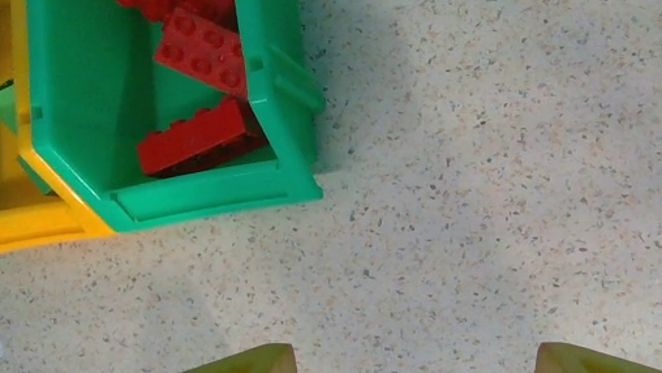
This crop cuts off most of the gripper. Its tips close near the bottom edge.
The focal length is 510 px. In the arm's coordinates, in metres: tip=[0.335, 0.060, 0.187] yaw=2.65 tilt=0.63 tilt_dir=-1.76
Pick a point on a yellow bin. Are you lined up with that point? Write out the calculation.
Yellow bin: at (28, 217)
Going straight down, the gripper lands at: (485, 293)
Error right in the image ≈ -0.245 m
Error up in the image ≈ 0.041 m
Image right, in the arm's axes = (cos(yaw), sin(yaw)) = (cos(2.65), sin(2.65)) = (-0.882, 0.472)
Image up, in the arm's axes = (-sin(yaw), cos(yaw)) = (-0.472, -0.882)
Move = error right × image right + error up × image up = -0.245 × (-0.882, 0.472) + 0.041 × (-0.472, -0.882) = (0.197, -0.152) m
Goal = tip + move = (0.335, 0.060) + (0.197, -0.152) = (0.532, -0.092) m
Length of the move = √(0.197² + (-0.152)²) = 0.249 m
Lined up (within 0.02 m)? 0.249 ≥ 0.02, so no
